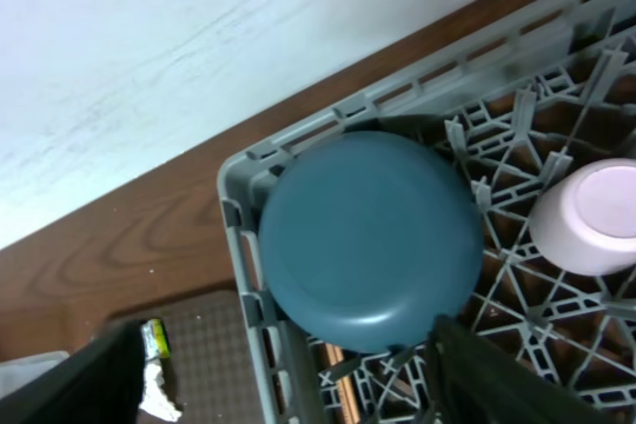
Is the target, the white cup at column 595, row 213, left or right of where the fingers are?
right
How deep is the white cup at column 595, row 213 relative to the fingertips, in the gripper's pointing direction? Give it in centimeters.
14 cm
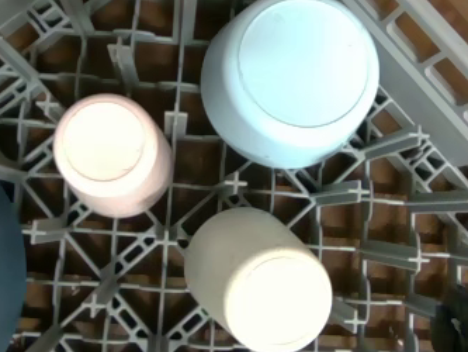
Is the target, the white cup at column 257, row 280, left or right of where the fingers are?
right
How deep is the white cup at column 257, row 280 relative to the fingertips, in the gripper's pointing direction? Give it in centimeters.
11 cm
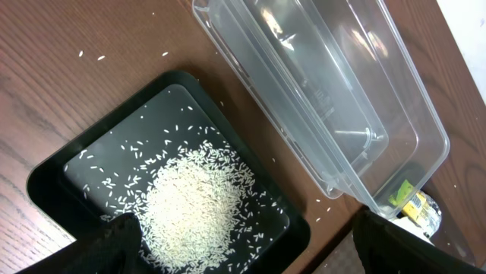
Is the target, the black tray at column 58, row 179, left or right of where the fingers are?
left
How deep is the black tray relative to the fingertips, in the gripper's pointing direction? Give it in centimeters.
14 cm
